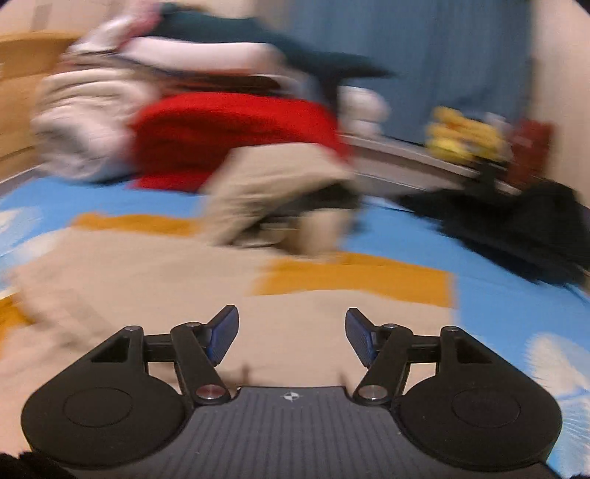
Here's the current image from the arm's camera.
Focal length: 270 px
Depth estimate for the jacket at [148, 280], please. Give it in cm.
Roughly 33.3cm.

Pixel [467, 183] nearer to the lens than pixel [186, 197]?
No.

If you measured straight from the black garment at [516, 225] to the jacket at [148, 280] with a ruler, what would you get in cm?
Roughly 84.3cm.

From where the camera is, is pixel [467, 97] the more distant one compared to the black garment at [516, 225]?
Yes.

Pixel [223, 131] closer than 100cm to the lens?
Yes.

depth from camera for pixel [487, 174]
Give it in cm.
Roughly 77.4cm.

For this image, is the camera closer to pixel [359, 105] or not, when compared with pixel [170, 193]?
No.

